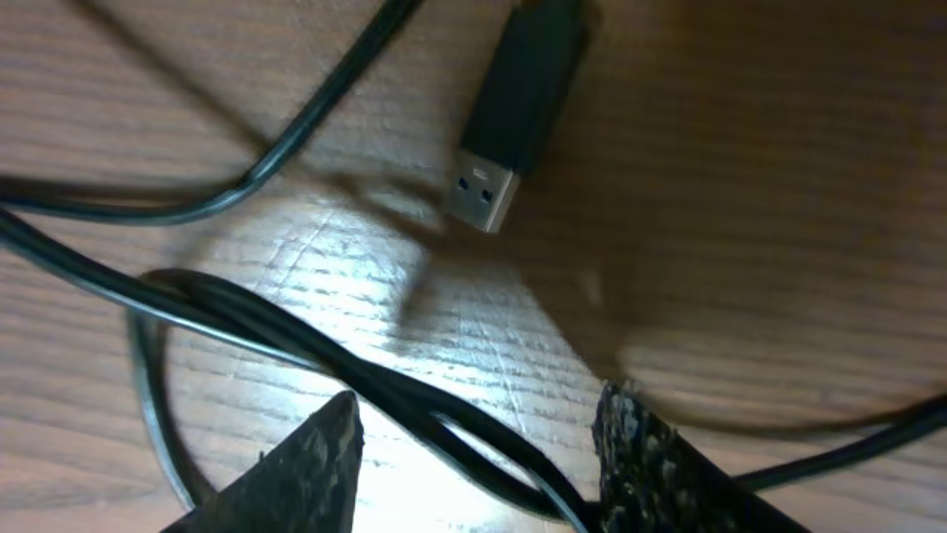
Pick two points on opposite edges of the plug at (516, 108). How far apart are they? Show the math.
Actual size ≈ 1.6 cm
Opposite edges: (480, 94), (554, 124)
Size in pixels = √((554 - 480)² + (124 - 94)²) = 80 px
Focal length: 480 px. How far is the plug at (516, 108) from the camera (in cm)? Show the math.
Distance = focal length · actual size / size in pixels = 480 · 1.6 / 80 = 9.6 cm
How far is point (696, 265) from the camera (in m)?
0.102
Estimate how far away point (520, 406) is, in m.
0.115
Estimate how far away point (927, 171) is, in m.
0.093
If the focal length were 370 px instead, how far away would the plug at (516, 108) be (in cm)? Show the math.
Distance = focal length · actual size / size in pixels = 370 · 1.6 / 80 = 7.4 cm
